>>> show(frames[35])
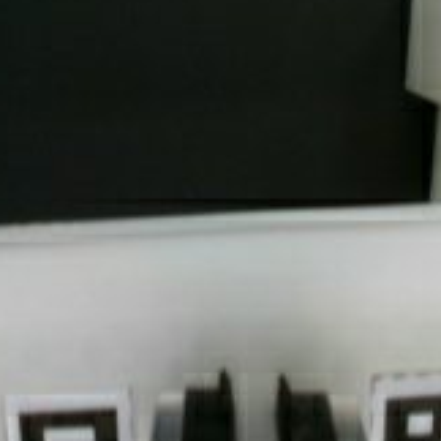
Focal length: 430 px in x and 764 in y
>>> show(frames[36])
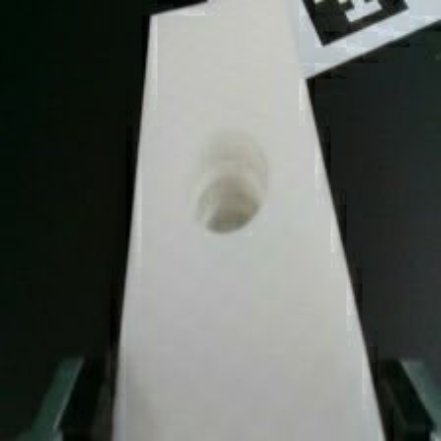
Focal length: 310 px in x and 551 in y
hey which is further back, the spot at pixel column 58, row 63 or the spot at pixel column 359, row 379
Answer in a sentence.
Of the pair the spot at pixel column 58, row 63 and the spot at pixel column 359, row 379, the one farther out is the spot at pixel column 58, row 63.
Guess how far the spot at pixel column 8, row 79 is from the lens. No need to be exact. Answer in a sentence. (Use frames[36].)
The range from the camera to the spot at pixel column 8, row 79 is 8 inches.
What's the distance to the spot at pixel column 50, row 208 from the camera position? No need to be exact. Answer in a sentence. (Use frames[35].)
Along the camera's viewing axis, the spot at pixel column 50, row 208 is 6 inches out.
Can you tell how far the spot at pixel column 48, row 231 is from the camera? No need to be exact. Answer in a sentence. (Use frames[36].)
The estimated depth of the spot at pixel column 48, row 231 from the camera is 6 inches.
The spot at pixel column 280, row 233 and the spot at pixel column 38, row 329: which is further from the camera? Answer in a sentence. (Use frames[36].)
Comparing the spot at pixel column 280, row 233 with the spot at pixel column 38, row 329, the object at greater depth is the spot at pixel column 38, row 329.
